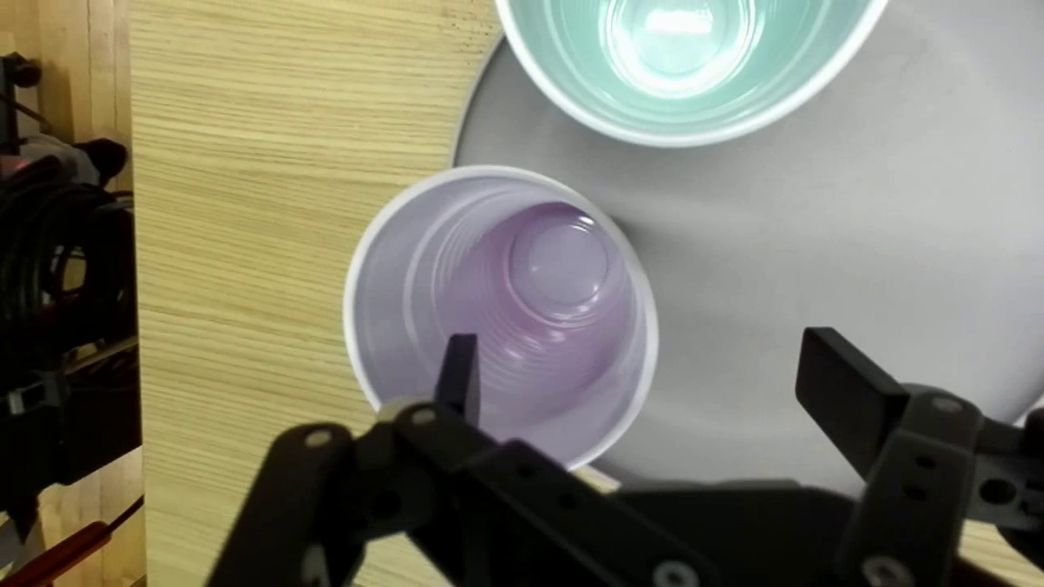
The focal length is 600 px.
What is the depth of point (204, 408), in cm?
35.1
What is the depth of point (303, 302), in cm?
32.2
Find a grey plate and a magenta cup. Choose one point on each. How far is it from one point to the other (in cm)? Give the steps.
Grey plate: pixel (850, 221), depth: about 25.4 cm
Magenta cup: pixel (494, 258), depth: about 27.2 cm
Offset across the image: about 15.3 cm
Depth offset = 27.2 - 25.4 = 1.8 cm
Distance = sqrt(offset across the image^2 + depth offset^2) = sqrt(15.3^2 + 1.8^2) = 15.4 cm
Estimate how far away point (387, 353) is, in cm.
19.5
